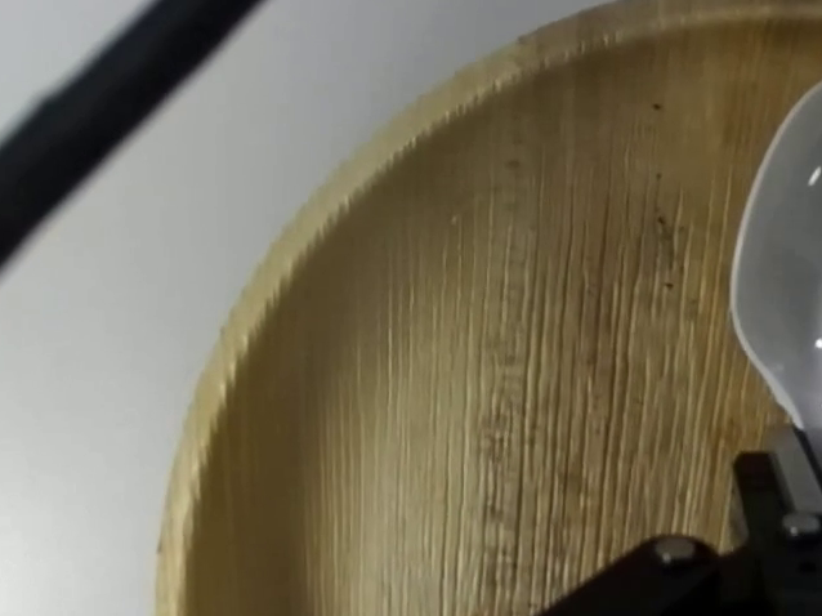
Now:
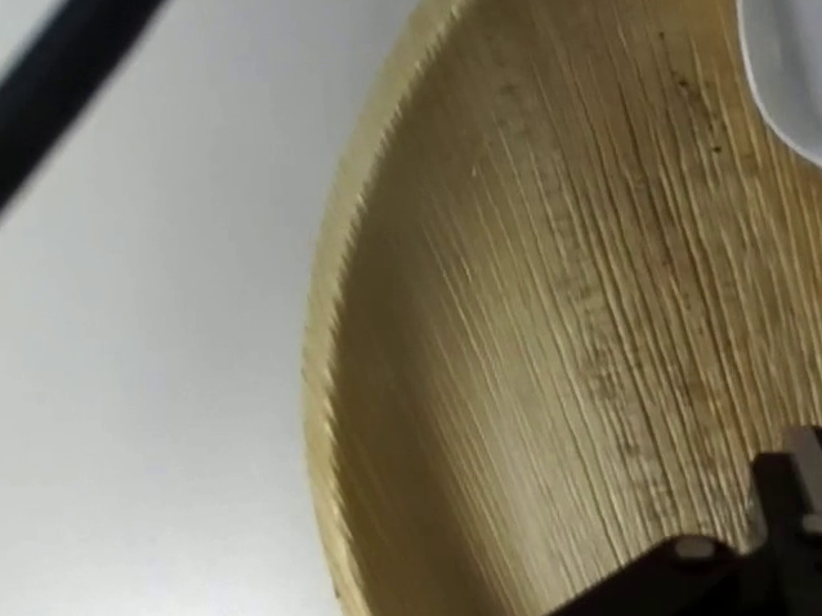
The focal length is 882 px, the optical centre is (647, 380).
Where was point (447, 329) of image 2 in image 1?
[371, 344]
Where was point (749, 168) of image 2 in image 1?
[689, 311]
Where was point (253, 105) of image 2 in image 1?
[276, 81]
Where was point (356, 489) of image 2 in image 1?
[223, 456]
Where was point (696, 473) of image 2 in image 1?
[545, 557]
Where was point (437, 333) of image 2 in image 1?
[361, 344]
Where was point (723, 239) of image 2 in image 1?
[646, 361]
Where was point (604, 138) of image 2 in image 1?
[578, 238]
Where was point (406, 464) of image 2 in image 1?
[280, 451]
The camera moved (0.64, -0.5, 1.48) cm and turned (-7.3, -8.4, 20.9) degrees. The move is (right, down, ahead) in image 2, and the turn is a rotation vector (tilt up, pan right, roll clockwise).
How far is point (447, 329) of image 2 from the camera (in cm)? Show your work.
Match in image 1: (371, 344)
Lens distortion: small
Without the rotation = (371, 344) rotated by (7.3, 8.4, -20.9) degrees = (489, 311)
Disparity in x = 489 − 447 = 42 px
Pixels from centre = 489 − 647 = -158 px
Depth = (focal length × move right − pixels from centre × move ahead) ÷ disparity = (882 × 0.64 − (-158) × 1.48) ÷ 42 = (564.48 − (-233.84)) ÷ 42 = 798.32 ÷ 42 = 19.0 cm
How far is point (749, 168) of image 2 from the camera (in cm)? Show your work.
Match in image 1: (689, 311)
Lens distortion: small
Without the rotation = (689, 311) rotated by (7.3, 8.4, -20.9) degrees = (770, 162)
Disparity in x = 770 − 749 = 21 px
Pixels from centre = 770 − 647 = 123 px
Depth = (focal length × move right − pixels from centre × move ahead) ÷ disparity = (882 × 0.64 − 123 × 1.48) ÷ 21 = (564.48 − 182.04) ÷ 21 = 382.44 ÷ 21 = 18.2 cm
